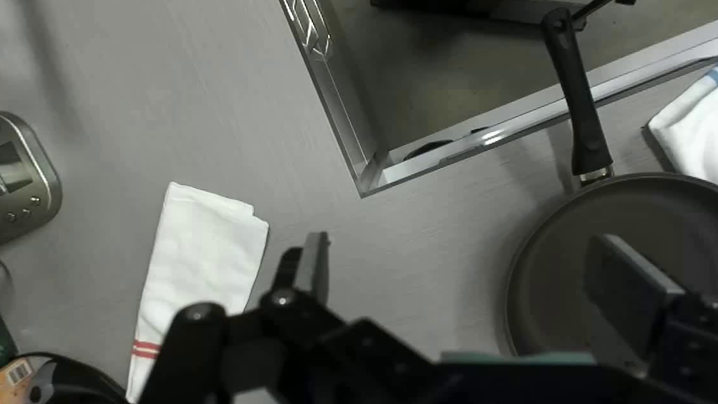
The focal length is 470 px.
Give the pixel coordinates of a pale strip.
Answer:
[493, 136]

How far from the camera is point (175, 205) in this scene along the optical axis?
651 mm

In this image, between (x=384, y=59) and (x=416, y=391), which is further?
(x=384, y=59)

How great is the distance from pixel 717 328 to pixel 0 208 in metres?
0.753

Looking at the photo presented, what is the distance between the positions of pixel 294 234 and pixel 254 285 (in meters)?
0.098

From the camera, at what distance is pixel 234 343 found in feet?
0.348

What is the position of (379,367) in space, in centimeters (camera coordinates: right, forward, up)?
(0.4, 8.5, -3.0)

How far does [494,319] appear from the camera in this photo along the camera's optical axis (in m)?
0.632

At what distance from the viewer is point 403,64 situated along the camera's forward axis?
1.480 metres

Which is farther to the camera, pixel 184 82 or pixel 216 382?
pixel 184 82

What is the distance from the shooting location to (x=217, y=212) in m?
0.645

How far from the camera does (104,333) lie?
0.718 meters

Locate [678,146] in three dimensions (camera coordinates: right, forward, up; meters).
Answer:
(0.363, 0.529, 0.063)

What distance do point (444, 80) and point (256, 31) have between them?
98.3 cm

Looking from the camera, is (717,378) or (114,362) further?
(114,362)

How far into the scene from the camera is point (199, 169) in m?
0.643

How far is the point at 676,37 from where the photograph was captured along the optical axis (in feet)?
4.276

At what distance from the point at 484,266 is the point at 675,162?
254mm
